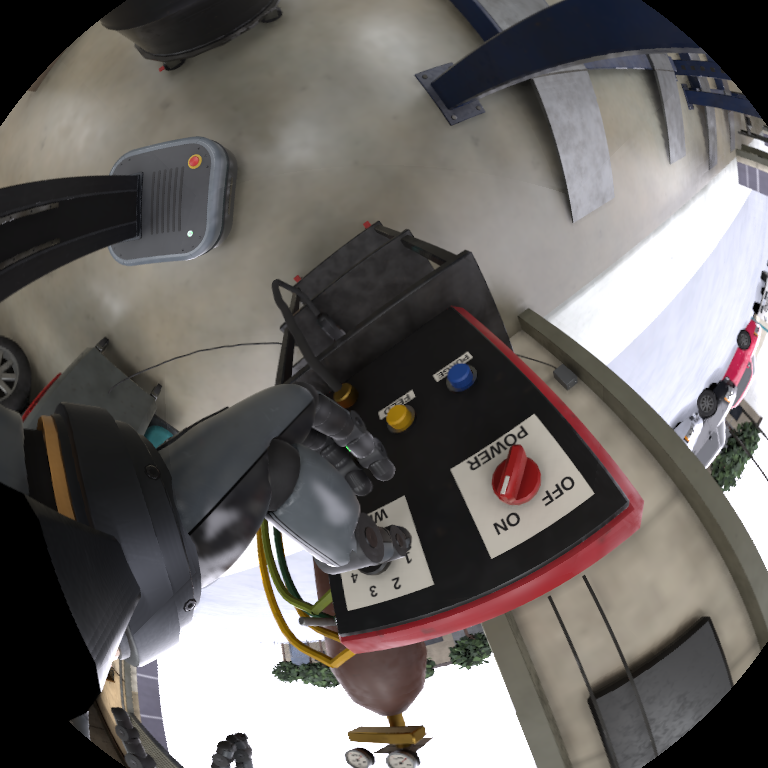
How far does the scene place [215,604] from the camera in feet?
14.33

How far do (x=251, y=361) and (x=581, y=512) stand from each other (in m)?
1.33

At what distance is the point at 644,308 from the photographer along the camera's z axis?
163.0 centimetres

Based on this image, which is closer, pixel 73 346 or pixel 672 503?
pixel 672 503

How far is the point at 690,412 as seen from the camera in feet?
16.34

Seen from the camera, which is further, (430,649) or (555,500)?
(430,649)

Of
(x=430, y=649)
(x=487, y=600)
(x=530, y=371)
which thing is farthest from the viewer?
(x=430, y=649)

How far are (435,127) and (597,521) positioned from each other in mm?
1285

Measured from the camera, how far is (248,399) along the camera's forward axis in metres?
0.10

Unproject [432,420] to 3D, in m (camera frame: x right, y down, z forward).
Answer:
(0.050, 0.038, 0.285)

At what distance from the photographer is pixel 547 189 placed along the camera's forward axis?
98.0cm

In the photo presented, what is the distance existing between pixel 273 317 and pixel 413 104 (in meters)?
1.09

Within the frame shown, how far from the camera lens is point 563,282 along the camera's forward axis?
4.361 feet

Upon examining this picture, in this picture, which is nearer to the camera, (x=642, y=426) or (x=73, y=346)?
(x=642, y=426)

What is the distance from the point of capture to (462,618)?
155 mm

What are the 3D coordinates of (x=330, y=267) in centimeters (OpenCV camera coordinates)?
(-19.6, -42.7, 94.8)

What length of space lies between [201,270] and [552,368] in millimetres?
1661

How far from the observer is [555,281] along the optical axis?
131.6cm

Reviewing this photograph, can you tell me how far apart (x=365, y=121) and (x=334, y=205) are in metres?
0.38

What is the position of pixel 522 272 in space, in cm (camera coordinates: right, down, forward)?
(72.0, -58.0, 124.7)

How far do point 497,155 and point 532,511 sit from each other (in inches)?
53.37

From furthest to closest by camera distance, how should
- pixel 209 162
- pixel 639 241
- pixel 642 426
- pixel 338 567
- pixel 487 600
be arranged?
1. pixel 639 241
2. pixel 642 426
3. pixel 209 162
4. pixel 487 600
5. pixel 338 567

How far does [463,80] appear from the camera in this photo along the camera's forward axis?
499mm
